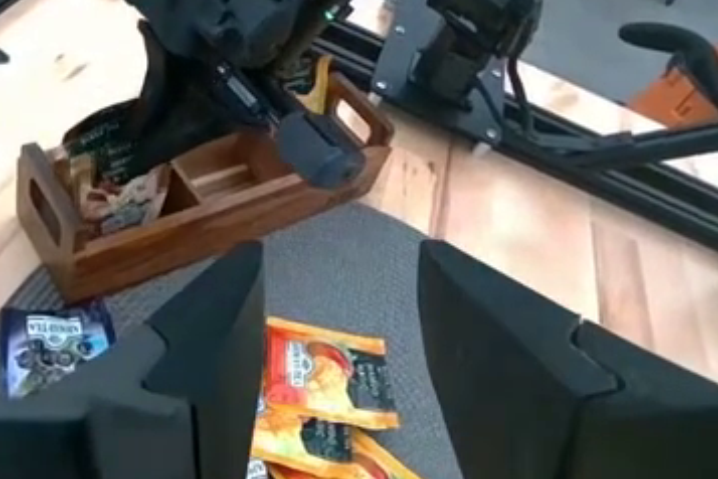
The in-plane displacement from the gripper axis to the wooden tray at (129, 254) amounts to 4 inches left and 5 inches down.
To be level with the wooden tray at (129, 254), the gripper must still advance 9 inches.
